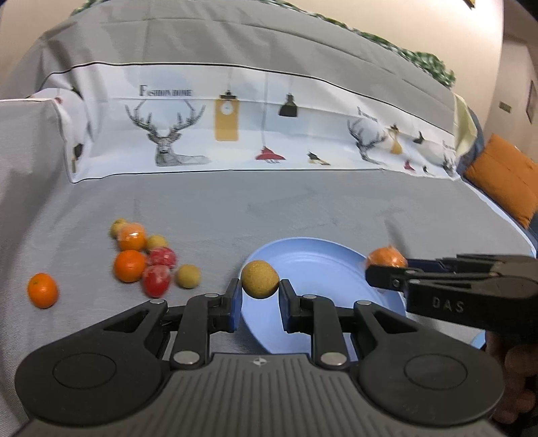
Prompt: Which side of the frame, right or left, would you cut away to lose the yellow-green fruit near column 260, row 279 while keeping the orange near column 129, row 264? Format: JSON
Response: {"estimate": "right"}

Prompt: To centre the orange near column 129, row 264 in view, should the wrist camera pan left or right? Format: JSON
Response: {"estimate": "left"}

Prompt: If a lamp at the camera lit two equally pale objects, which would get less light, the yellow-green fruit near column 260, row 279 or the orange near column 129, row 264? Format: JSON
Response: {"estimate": "the orange"}

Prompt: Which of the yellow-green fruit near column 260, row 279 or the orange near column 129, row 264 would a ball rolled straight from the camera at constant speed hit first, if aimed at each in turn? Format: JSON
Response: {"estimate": "the yellow-green fruit"}

